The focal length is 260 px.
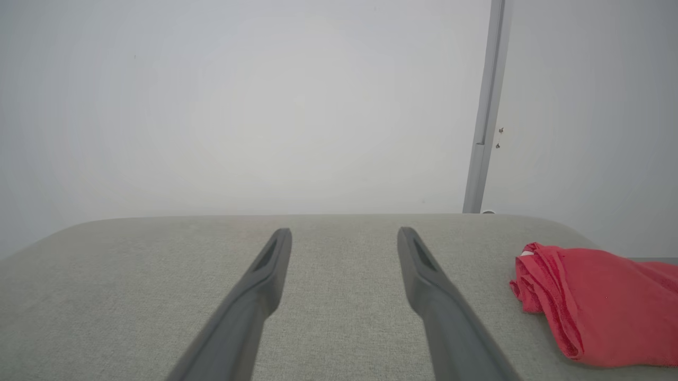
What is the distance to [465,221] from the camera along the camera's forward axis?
0.454 m

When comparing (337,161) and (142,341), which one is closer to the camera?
(142,341)

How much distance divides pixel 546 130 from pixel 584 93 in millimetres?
121

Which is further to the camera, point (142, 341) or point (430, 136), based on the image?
point (430, 136)

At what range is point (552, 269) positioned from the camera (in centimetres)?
27.2

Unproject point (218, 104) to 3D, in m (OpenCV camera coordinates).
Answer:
(-0.296, -0.209, 0.635)

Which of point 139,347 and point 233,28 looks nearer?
point 139,347

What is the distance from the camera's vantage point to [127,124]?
26.25 inches

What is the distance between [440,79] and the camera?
0.585 m

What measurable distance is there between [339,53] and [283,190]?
1.230ft

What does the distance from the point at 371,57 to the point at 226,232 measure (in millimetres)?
478

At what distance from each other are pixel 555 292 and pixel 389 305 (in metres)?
0.168

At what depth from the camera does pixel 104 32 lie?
22.81 inches

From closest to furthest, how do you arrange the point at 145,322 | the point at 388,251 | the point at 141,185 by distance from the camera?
1. the point at 145,322
2. the point at 388,251
3. the point at 141,185

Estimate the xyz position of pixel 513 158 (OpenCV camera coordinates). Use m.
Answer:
(0.487, -0.085, 0.709)

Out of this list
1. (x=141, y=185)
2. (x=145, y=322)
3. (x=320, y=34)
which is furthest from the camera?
(x=141, y=185)

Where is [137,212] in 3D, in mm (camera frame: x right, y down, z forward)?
(-606, 72, 766)

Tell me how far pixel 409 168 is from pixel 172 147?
63.2 cm

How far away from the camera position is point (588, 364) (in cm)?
21.0

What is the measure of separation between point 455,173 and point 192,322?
2.085 ft

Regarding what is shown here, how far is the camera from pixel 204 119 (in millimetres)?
652

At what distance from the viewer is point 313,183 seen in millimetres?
706

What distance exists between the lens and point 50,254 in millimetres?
447
